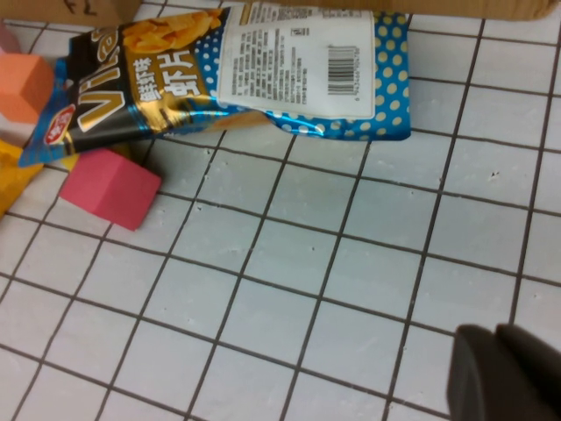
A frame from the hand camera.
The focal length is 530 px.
[request] What is the distance between the surface at (543, 179) and the surface at (300, 67), measured point to point?
a) 76 millimeters
b) 147 millimeters
c) 555 millimeters
d) 286 millimeters
[reply] b)
[request] If I'm looking through this camera, how far away is the table located at (333, 290)?
a) 287 millimeters
b) 478 millimeters
[reply] a)
[request] Please compute the straight-line distance between the surface at (497, 162) and the table located at (333, 290).
a) 119 millimeters
b) 214 millimeters
[reply] a)
[request] From the camera's point of view, is the surface at (497, 162) or the surface at (180, 145) farther away?
a) the surface at (497, 162)
b) the surface at (180, 145)
[reply] b)
[request] What's the depth of the surface at (92, 102) in this frame?
a) 434 millimeters
b) 153 millimeters
c) 216 millimeters
d) 306 millimeters
[reply] d)
[request] How far into the scene is the surface at (543, 179), counting from the camera?
a) 1097 millimeters
b) 568 millimeters
c) 294 millimeters
[reply] c)
[request] Now find how far the surface at (79, 155) is from the surface at (231, 34).
a) 228 millimeters
b) 118 millimeters
c) 61 millimeters
[reply] b)
[request] Distance of the surface at (300, 67) from the lens?
a) 168 millimeters
b) 299 millimeters
c) 94 millimeters
d) 532 millimeters
[reply] b)
